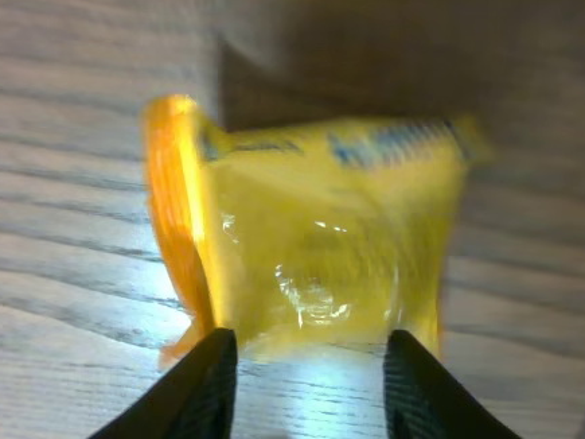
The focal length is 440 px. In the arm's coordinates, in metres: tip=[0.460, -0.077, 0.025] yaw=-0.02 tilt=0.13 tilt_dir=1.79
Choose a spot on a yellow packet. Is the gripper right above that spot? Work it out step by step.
Yellow packet: at (301, 210)
Spot straight below the gripper: (306, 295)
Error right in the image ≈ -0.001 m
Error up in the image ≈ 0.023 m
Image right, in the arm's axes = (cos(yaw), sin(yaw)) = (cos(-0.02), sin(-0.02)) = (1.000, -0.020)
Image up, in the arm's axes = (-sin(yaw), cos(yaw)) = (0.020, 1.000)
Move = error right × image right + error up × image up = -0.001 × (1.000, -0.020) + 0.023 × (0.020, 1.000) = (-0.001, 0.023) m
Target = tip + move = (0.460, -0.077) + (-0.001, 0.023) = (0.459, -0.054) m
Distance to move = √((-0.001)² + 0.023²) = 0.023 m
Lined up (within 0.02 m)? 0.023 ≥ 0.02, so no
